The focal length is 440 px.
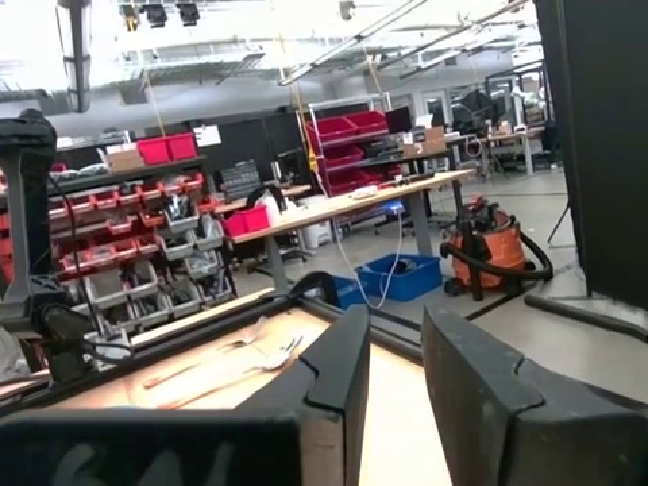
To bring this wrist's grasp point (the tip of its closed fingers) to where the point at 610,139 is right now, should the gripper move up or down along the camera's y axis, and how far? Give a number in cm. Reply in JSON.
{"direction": "up", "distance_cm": 49.5}

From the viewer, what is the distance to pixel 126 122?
4776 mm

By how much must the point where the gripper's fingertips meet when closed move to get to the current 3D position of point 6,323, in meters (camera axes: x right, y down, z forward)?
(-0.456, 0.092, 0.518)

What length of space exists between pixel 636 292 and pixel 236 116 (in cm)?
407.3

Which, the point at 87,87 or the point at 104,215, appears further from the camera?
the point at 87,87

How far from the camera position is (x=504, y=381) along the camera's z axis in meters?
0.064

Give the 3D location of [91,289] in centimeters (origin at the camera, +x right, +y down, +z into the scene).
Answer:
(-112.1, 22.5, 216.8)

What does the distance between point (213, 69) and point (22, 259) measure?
15.518 ft

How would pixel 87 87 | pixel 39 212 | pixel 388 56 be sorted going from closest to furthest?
pixel 39 212, pixel 87 87, pixel 388 56

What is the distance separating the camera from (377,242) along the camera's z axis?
13.922ft

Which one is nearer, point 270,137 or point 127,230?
point 127,230

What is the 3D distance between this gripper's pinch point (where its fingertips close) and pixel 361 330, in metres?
0.023

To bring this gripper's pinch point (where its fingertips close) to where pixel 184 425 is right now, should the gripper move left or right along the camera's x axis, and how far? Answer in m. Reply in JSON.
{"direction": "left", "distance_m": 0.028}

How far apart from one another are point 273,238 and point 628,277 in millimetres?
1907

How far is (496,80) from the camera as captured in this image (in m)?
5.267

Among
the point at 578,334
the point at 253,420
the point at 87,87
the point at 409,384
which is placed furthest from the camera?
the point at 87,87

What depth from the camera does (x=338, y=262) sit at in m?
3.892

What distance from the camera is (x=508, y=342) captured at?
6.992 feet

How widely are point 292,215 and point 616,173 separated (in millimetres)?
1711

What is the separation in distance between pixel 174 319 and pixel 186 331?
1.596 meters

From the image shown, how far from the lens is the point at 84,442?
3.7cm

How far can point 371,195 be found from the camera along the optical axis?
2.897m

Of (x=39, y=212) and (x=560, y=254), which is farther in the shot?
(x=560, y=254)

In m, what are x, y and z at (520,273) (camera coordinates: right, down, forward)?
(1.207, 0.186, 2.610)

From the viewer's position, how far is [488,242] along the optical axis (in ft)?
8.555

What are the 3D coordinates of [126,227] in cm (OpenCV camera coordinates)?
(-97.2, -7.6, 221.0)

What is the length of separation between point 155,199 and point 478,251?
1.858 m
